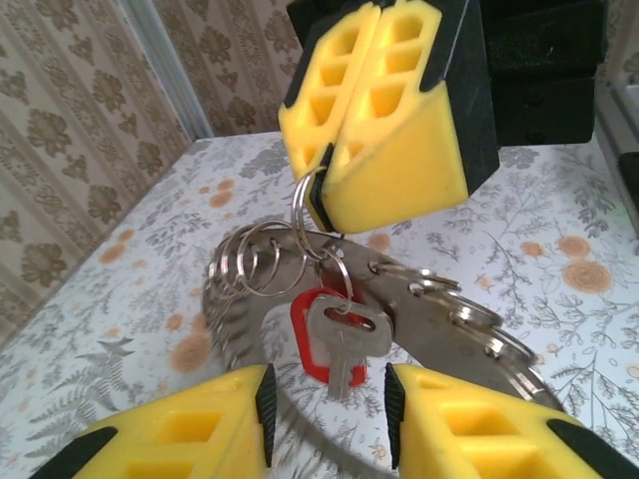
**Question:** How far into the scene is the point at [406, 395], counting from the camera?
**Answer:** Close to 7.5 cm.

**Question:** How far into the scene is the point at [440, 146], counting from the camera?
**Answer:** Close to 9.4 cm.

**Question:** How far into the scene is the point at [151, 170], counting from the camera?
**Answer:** Close to 76.3 cm.

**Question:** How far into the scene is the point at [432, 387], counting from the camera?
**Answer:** Close to 7.9 cm.

